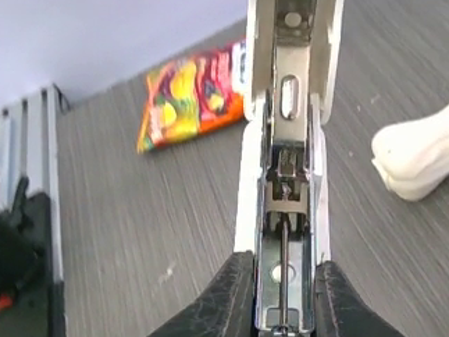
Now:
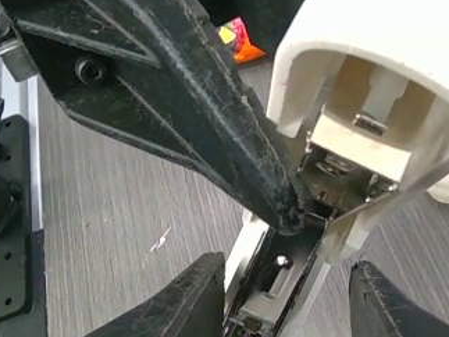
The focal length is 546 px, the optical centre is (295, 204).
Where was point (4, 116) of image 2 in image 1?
[29, 192]
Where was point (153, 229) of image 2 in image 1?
[161, 264]
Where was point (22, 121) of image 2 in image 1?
[45, 197]
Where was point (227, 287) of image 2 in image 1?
moved
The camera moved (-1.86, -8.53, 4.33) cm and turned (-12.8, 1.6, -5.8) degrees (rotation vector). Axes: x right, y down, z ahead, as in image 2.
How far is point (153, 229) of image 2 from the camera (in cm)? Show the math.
In image 1: (161, 264)
Lens distortion: small
Without the rotation = (161, 264) rotated by (12.8, -1.6, 5.8) degrees = (145, 127)
Parallax in y = 127 − 229 = -102 px
Pixels from centre = 127 − 204 = -77 px
Depth = (focal length × move down − pixels from centre × move ahead) ÷ parallax = (546 × (-8.53) − (-77) × 4.33) ÷ (-102) = (-4657.38 − (-333.41)) ÷ (-102) = -4323.97 ÷ (-102) = 42.4 cm
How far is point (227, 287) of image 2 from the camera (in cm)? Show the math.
In image 1: it moved, so can't triangulate
Depth by eye ≈ 14.1 cm
